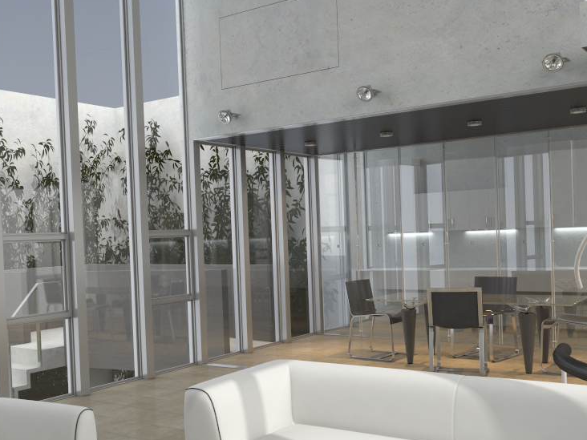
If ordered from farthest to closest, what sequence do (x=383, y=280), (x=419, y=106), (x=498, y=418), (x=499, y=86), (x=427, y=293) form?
1. (x=383, y=280)
2. (x=427, y=293)
3. (x=419, y=106)
4. (x=499, y=86)
5. (x=498, y=418)

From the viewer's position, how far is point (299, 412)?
4277mm

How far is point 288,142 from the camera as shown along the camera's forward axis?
909cm

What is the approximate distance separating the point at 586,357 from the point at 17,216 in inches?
249

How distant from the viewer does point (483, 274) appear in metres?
9.37

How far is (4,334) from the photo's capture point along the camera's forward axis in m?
6.18

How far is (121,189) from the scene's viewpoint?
7599 mm

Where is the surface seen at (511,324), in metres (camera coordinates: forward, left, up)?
(9.17, -2.77, -1.34)

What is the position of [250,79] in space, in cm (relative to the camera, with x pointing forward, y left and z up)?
(798, 48, 156)

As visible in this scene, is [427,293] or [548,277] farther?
[548,277]

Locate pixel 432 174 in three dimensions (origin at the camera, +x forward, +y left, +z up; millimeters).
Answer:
(9717, -1869, 611)

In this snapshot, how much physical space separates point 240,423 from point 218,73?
5.20m

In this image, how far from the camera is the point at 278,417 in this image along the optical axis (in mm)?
4189

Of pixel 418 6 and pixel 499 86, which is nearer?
pixel 499 86

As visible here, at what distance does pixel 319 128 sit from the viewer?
8.03m

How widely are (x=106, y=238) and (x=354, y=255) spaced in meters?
4.13

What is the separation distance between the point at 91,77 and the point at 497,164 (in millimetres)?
5143

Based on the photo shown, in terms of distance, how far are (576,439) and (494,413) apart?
404 mm

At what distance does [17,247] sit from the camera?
6.47 meters

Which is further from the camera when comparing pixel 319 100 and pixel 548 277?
pixel 548 277

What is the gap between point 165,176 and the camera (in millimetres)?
8181

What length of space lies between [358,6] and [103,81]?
8.95 feet

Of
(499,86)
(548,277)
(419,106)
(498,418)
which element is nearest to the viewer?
(498,418)
